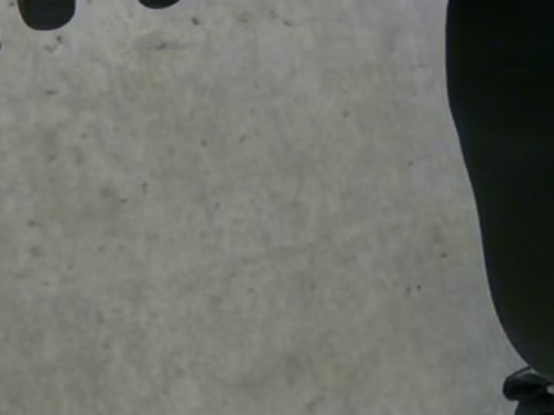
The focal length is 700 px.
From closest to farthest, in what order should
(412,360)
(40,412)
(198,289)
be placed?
(40,412) → (198,289) → (412,360)

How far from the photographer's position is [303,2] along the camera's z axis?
98.7cm

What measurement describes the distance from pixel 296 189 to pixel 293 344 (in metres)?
0.20

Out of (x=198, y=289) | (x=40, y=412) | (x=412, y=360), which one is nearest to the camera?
(x=40, y=412)

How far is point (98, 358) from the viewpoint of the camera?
0.70 m

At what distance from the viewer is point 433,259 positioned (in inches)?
41.12

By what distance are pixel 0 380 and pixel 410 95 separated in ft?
2.36

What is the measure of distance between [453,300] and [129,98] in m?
0.56

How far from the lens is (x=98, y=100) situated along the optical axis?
764 mm

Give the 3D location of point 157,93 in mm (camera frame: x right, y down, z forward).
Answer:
(-139, -131, 813)

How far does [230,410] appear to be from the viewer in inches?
30.94

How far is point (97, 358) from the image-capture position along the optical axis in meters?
0.70

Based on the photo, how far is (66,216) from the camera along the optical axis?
713mm

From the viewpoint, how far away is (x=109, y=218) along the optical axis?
0.74 m

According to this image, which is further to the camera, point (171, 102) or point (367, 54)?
point (367, 54)

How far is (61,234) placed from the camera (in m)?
0.70

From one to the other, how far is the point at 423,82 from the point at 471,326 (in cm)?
37.0

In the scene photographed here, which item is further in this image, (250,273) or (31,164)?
(250,273)

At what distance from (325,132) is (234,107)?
0.14 metres

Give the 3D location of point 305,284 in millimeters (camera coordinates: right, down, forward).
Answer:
(34, 97, 890)

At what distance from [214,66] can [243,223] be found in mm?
195

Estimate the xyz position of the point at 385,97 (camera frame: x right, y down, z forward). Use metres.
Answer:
(0.151, -0.156, 1.050)

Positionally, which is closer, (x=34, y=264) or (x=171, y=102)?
(x=34, y=264)
